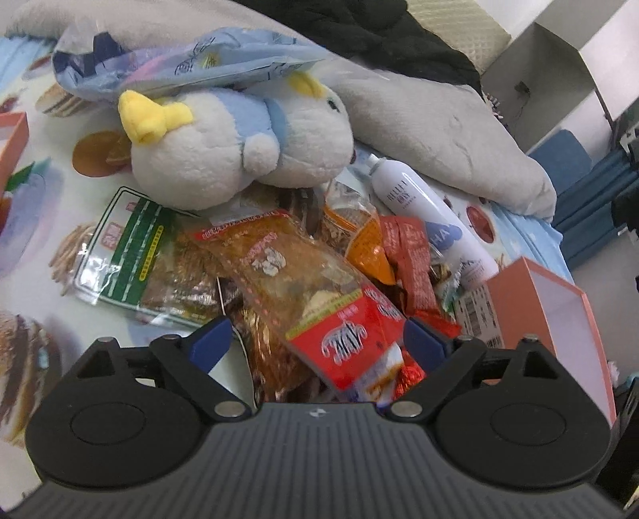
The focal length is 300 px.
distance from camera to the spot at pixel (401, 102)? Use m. Estimated at 0.428 metres.
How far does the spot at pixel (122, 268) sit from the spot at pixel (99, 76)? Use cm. I get 16.0 centimetres.
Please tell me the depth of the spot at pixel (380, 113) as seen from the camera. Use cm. Its depth is about 39.2 centimetres.
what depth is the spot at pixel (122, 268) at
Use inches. Its depth is about 7.3 inches.
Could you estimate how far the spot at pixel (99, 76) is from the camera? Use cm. I'd estimate 16.1 centimetres.
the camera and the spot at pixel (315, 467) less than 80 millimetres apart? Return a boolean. true
